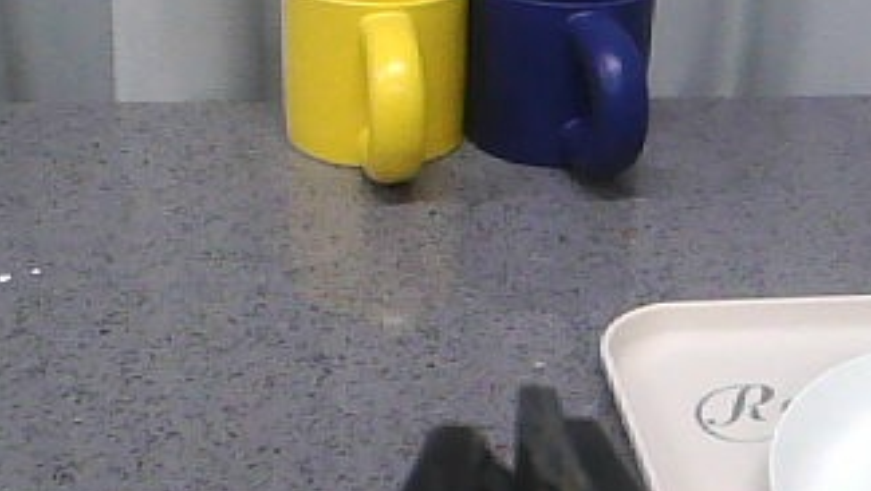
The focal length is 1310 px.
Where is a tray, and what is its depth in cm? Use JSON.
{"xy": [706, 376], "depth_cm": 46.7}
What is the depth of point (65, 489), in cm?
39.7
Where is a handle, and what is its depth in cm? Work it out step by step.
Location: (395, 97)
Edges: (391, 11), (395, 180)
Span in the image = sqrt((395 - 391)^2 + (180 - 11)^2) = 169 px
Real span: about 7.4 cm
Distance = focal length * real span / span in the image = 1310 * 7.4 / 169 = 57.4 cm
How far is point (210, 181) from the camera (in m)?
0.598
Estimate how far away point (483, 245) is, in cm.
55.2
